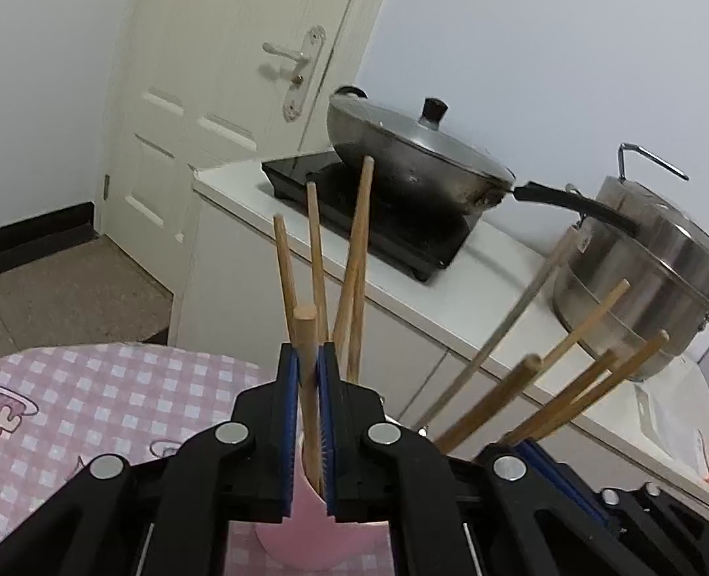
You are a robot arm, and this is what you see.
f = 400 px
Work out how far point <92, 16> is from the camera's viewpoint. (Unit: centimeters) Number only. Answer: 94.8
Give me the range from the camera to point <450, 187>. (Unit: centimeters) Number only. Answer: 50.6
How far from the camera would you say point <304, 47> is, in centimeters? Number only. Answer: 85.5
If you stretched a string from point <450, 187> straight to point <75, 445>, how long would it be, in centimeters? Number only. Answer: 49.6
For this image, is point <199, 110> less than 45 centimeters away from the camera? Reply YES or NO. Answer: NO
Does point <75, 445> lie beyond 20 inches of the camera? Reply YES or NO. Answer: NO
